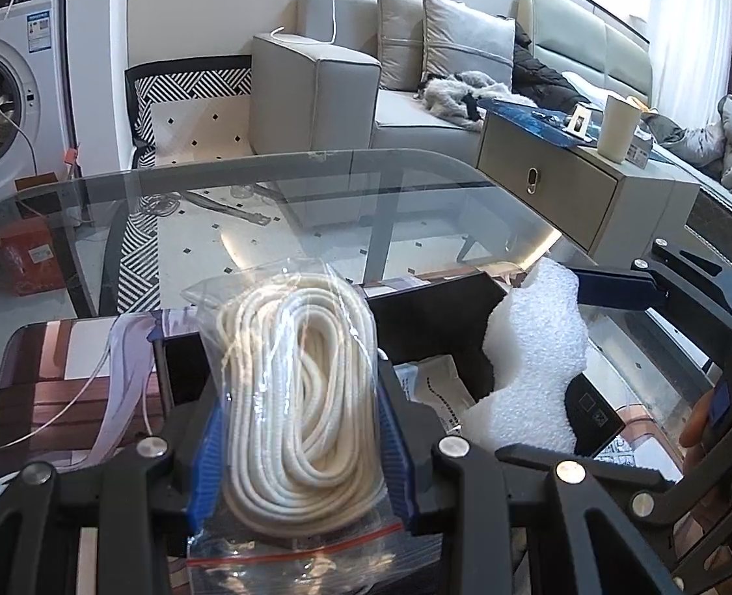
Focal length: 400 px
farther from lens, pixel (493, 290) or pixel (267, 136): Pixel (267, 136)
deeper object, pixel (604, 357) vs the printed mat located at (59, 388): Pixel (604, 357)
